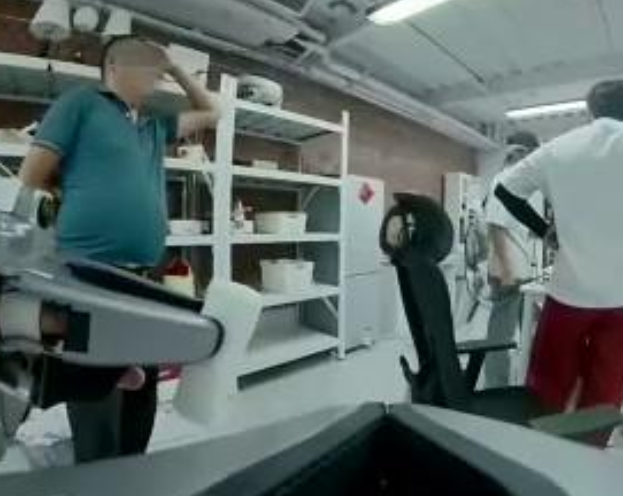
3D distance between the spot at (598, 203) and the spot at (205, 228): 2.13 m
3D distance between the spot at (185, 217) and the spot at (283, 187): 0.91 m
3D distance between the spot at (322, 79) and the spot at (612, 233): 2.90 m
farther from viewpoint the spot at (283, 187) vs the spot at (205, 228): the spot at (283, 187)
